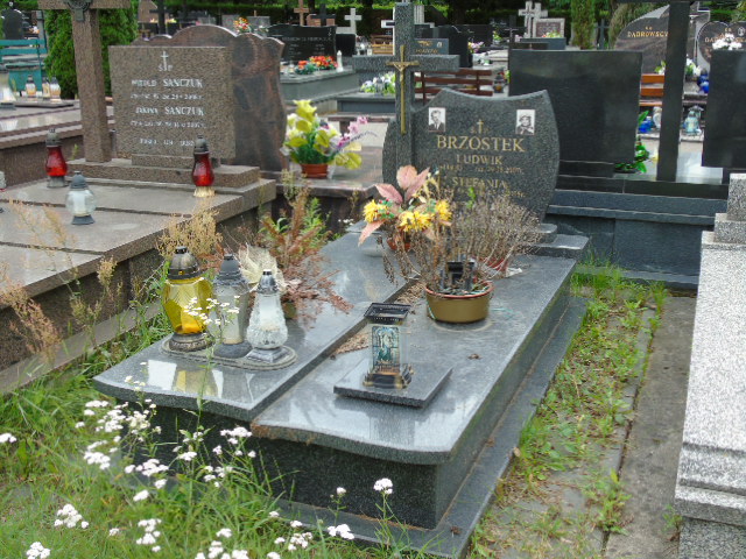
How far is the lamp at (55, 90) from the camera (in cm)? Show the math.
Opposite edges: (53, 78), (56, 100)
Real span ≈ 23.9 cm
Span in pixels = √((56 − 53)² + (100 − 78)²) = 22 px
Focal length ≈ 860 px
Distance = focal length × real span ÷ span in pixels = 860 × 23.9 ÷ 22 = 934.3 cm
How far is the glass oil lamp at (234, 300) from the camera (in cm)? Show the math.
Opposite edges: (231, 253), (231, 359)
Real span ≈ 32.8 cm
Span in pixels = 359 − 253 = 106 px
Distance = focal length × real span ÷ span in pixels = 860 × 32.8 ÷ 106 = 266.1 cm
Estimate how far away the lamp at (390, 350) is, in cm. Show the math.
Opposite edges: (388, 303), (387, 388)
Real span ≈ 24.9 cm
Span in pixels = √((388 − 387)² + (388 − 303)²) = 85 px
Distance = focal length × real span ÷ span in pixels = 860 × 24.9 ÷ 85 = 251.9 cm
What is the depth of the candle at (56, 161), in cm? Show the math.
Opposite edges: (54, 129), (54, 187)
Real span ≈ 34.2 cm
Span in pixels = 187 − 129 = 58 px
Distance = focal length × real span ÷ span in pixels = 860 × 34.2 ÷ 58 = 507.1 cm
